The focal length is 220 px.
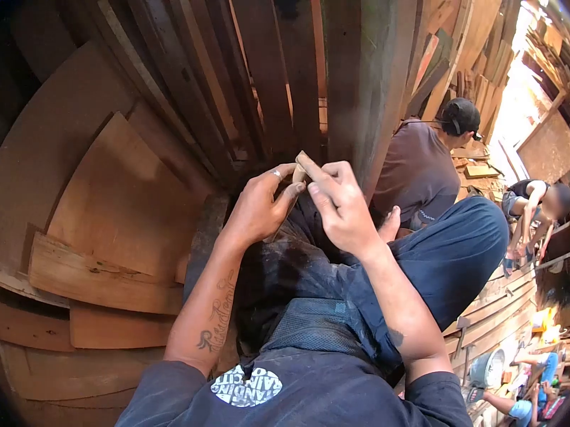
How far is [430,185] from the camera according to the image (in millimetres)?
725

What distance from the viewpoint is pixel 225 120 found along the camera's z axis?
0.868 m

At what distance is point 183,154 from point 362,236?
66.6 centimetres

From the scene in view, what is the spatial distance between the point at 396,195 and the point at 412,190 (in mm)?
70

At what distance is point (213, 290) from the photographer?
27.9cm

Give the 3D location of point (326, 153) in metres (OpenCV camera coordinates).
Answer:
(0.210, -0.299, 1.059)

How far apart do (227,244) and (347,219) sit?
165 mm

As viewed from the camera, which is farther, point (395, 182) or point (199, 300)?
point (395, 182)

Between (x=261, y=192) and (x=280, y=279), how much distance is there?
0.240m

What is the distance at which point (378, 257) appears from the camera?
0.285 m

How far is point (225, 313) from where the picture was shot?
29.4 cm

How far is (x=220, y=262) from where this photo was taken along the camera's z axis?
28.2 centimetres

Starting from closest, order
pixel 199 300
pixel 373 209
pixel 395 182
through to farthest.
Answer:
pixel 199 300 < pixel 395 182 < pixel 373 209

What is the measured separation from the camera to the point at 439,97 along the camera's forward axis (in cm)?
125.1

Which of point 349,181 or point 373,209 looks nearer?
point 349,181

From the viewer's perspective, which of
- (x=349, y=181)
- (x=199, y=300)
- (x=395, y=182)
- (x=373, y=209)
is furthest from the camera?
(x=373, y=209)

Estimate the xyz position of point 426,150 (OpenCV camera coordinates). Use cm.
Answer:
(56.1, -25.2, 71.6)

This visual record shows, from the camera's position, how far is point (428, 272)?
290 mm

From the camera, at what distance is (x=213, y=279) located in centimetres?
28.0

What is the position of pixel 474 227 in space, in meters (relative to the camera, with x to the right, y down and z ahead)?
(0.277, 0.022, 0.232)

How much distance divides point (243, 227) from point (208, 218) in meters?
0.152

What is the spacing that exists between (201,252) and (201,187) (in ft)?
1.712
